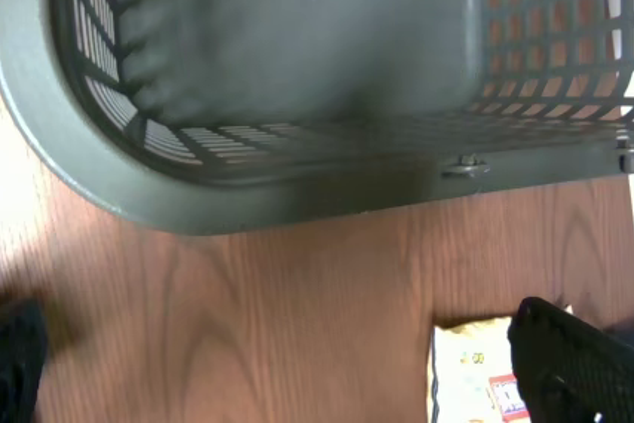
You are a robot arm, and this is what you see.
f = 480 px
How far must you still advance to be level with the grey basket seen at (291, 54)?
358 mm
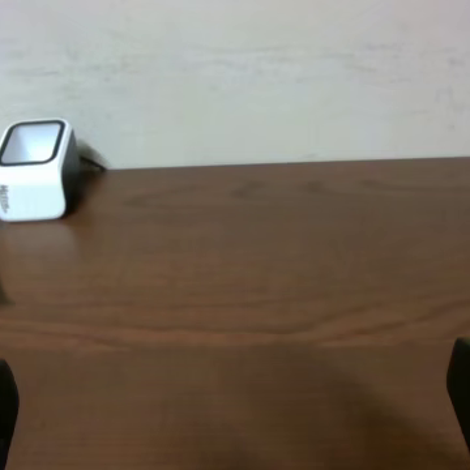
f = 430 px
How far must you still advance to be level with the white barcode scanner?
378 mm
